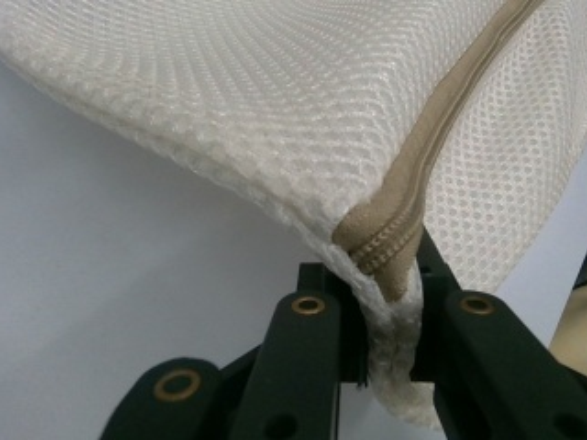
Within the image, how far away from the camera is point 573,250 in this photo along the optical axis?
0.514 ft

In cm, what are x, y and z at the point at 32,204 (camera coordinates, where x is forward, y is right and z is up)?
(11.3, -7.0, 0.4)

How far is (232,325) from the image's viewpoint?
11.0 centimetres

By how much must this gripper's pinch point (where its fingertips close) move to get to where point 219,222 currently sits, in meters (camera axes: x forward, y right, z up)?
(0.011, -0.042, 0.007)

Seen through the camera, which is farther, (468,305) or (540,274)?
(540,274)

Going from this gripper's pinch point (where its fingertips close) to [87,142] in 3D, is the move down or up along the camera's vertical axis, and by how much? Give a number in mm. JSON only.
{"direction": "up", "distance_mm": 31}

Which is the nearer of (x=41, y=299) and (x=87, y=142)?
(x=41, y=299)

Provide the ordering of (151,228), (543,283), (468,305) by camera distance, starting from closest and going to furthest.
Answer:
(468,305), (151,228), (543,283)

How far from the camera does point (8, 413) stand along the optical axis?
0.298 feet

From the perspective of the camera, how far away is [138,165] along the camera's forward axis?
0.12m

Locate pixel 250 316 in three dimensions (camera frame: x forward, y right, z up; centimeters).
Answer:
(11.2, -1.2, -2.7)

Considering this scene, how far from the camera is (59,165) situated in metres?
0.12

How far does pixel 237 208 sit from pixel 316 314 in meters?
0.06

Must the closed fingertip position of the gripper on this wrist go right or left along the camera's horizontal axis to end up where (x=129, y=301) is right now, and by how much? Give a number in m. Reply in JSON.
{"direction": "left", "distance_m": 0.062}

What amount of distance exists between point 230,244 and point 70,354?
1.86 inches

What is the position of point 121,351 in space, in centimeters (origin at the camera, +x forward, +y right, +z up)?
(10.1, -4.2, -3.2)

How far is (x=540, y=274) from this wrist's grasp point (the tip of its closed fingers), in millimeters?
85

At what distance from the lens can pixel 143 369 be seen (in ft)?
0.33

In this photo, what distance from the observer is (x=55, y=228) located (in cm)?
11.1

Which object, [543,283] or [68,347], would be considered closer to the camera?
[68,347]

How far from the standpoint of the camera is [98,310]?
0.342 feet

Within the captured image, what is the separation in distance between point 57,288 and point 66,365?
0.02 meters

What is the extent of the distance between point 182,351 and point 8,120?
85mm

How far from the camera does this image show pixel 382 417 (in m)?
0.10

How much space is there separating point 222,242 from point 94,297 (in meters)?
0.04

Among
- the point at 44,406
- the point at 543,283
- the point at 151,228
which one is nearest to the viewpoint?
the point at 44,406
